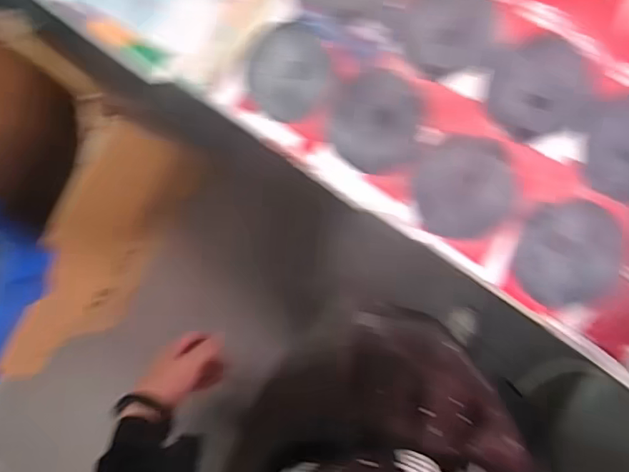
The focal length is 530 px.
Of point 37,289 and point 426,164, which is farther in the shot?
point 37,289

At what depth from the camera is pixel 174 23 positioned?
85.9 cm

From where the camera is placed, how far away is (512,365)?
1517 mm

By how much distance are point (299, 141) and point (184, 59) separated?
240 millimetres

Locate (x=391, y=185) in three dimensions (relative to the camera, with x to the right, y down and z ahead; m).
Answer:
(0.112, -0.074, 0.776)

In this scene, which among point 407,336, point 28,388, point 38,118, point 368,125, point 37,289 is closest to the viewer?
point 407,336

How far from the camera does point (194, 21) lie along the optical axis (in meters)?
0.85

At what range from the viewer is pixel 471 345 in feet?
4.92

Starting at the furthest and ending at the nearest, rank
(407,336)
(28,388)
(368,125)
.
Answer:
(28,388)
(368,125)
(407,336)

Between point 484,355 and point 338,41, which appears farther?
point 484,355

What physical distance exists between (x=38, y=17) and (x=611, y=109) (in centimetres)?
106.3

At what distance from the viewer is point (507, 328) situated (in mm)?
1501

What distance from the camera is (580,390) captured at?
1.42 meters

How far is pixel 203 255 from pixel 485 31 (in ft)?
4.97

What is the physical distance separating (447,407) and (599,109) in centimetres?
47.4

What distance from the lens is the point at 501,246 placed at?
2.450 ft

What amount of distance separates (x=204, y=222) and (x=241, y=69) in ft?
4.17

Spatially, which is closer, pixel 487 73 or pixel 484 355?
pixel 487 73

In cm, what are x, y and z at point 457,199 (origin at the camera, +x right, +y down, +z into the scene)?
(20.5, -5.3, 76.5)

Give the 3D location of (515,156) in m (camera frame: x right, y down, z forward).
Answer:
(0.284, -0.113, 0.748)

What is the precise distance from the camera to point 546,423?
4.847ft

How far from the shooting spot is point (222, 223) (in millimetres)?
2005

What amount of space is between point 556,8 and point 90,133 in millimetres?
861
